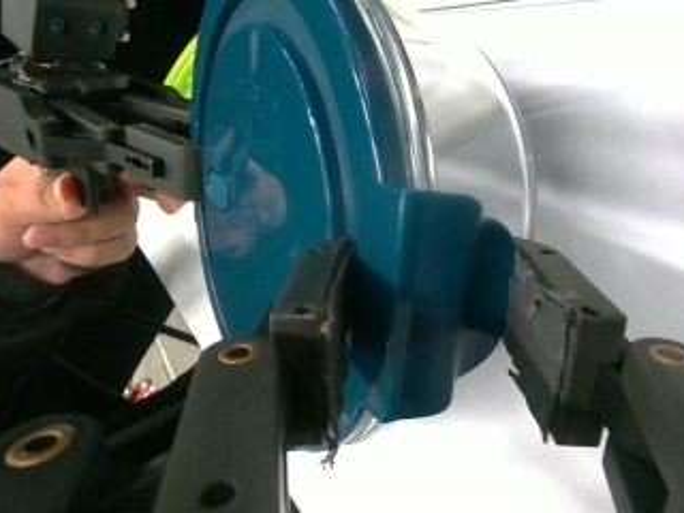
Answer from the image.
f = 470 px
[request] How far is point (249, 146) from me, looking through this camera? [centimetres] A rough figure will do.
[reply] Approx. 16 centimetres
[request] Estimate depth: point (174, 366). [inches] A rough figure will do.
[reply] Approx. 69 inches
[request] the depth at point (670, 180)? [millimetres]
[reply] Approx. 139 millimetres
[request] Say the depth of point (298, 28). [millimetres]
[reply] Approx. 110 millimetres
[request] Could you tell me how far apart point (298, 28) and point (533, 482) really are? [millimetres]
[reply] Approx. 144 millimetres
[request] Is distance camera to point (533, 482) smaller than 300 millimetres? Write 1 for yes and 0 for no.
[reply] 1
